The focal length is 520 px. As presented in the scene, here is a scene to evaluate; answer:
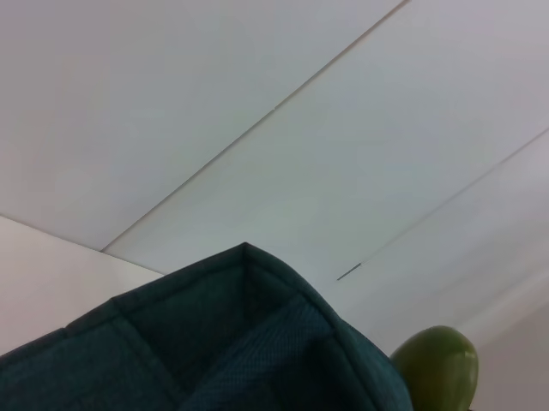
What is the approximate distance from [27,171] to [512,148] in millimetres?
582

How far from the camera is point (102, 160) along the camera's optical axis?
1.345 feet

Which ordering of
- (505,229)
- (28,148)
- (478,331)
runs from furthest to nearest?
(478,331), (505,229), (28,148)

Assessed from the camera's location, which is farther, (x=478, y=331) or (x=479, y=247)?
(x=478, y=331)

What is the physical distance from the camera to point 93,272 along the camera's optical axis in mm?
467

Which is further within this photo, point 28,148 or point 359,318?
point 359,318

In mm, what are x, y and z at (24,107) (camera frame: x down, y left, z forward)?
(-67, 161, 348)

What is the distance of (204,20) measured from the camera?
0.357 m

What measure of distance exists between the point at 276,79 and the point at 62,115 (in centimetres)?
16.5

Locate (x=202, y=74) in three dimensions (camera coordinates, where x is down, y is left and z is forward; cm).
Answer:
(-9.9, 4.9, 38.9)

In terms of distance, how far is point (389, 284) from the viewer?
0.873 meters

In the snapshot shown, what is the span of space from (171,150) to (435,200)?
0.412 m

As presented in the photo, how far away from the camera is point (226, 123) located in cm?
43.6

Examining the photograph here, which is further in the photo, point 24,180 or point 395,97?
point 395,97

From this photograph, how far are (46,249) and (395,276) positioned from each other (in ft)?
1.905

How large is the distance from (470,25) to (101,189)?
35.4 centimetres

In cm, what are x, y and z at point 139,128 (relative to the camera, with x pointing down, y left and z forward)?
(-6.2, 9.9, 40.1)

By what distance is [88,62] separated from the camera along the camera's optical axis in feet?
1.127

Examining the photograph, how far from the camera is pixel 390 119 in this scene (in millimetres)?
527

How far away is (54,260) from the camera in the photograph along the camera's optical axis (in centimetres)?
43.2

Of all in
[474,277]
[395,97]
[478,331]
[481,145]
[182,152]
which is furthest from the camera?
[478,331]

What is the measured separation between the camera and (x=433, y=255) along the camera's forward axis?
857 millimetres

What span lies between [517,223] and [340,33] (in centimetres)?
63.9
